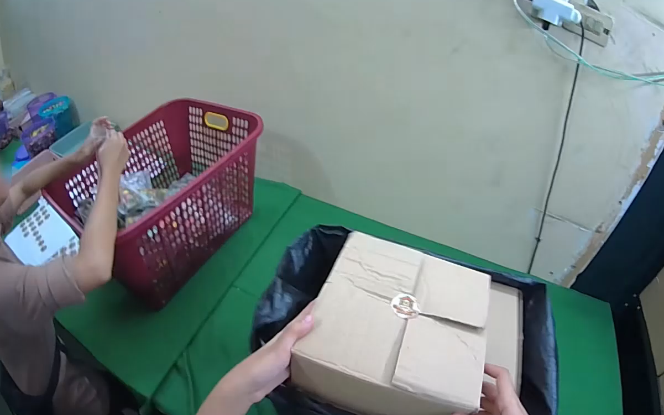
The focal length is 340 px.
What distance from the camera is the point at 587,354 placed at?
0.76 metres

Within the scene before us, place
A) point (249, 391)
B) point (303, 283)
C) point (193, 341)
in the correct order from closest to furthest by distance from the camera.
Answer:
point (249, 391) → point (303, 283) → point (193, 341)

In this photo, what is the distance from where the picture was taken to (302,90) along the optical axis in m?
0.95

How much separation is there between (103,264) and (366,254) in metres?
0.43

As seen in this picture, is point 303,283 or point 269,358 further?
point 303,283

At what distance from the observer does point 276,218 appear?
1065 mm

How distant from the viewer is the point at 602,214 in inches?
29.45

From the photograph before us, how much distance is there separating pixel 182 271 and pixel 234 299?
151 millimetres

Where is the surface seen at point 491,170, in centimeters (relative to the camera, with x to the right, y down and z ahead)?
(42.7, -10.3, 84.1)

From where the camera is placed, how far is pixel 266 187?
3.830 feet

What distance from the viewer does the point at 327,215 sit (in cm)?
111.1

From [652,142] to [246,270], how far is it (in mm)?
1162

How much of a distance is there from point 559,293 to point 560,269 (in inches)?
4.17

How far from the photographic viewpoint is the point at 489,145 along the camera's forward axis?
2.634 ft

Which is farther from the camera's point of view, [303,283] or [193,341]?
[193,341]

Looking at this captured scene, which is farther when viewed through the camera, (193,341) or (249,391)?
(193,341)

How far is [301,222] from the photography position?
1.07 m

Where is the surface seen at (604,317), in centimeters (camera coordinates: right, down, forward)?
(91.7, 37.4, 82.9)

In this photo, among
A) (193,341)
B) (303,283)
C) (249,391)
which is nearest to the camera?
(249,391)

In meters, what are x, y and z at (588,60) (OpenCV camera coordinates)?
(0.559, -0.337, 0.541)

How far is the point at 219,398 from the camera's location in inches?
11.70

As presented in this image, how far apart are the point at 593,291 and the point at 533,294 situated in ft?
2.23

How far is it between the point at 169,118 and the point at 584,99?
1207 mm
